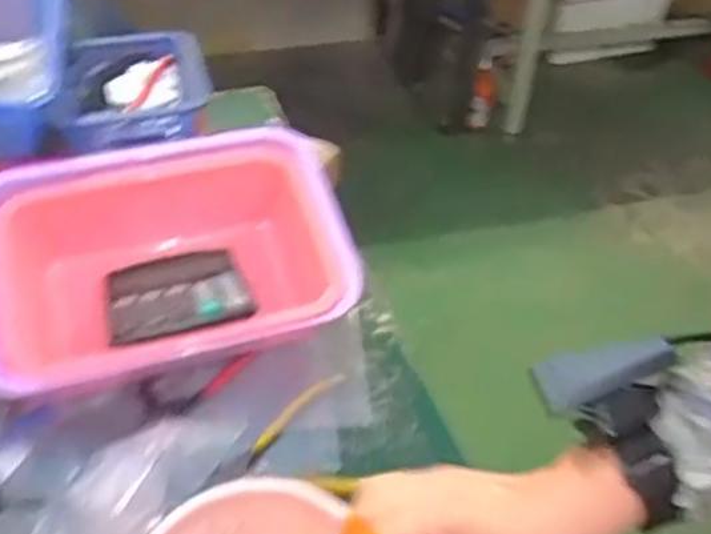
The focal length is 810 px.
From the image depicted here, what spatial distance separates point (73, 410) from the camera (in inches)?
27.55

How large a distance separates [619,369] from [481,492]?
9.1cm

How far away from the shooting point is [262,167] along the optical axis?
2.576 feet

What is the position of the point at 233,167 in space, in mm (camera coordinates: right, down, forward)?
(-117, -96, 782)

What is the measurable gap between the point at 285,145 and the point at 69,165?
0.20 meters

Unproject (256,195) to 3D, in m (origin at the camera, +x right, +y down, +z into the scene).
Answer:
(-0.096, -0.070, 0.792)

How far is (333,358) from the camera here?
29.24 inches

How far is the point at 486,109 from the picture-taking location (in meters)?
2.77

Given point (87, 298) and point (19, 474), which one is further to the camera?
point (87, 298)

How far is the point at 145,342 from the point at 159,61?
456 millimetres

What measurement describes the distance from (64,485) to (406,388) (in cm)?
29.2

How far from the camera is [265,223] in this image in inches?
31.39

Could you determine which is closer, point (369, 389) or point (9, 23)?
point (369, 389)

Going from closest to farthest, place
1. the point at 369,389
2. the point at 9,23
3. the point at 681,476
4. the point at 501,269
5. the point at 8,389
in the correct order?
the point at 681,476 < the point at 8,389 < the point at 369,389 < the point at 9,23 < the point at 501,269

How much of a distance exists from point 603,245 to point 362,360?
5.516 ft

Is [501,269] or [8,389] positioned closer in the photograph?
[8,389]

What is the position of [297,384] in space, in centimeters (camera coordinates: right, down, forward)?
(-5.1, 10.4, 72.7)

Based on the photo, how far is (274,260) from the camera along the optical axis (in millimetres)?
789

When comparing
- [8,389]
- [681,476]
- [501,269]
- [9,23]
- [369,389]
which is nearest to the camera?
[681,476]

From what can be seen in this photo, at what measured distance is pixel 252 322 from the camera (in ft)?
2.17

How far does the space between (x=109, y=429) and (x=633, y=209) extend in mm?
1963

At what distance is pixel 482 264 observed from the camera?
217.6 cm

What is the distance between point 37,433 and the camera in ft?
2.22
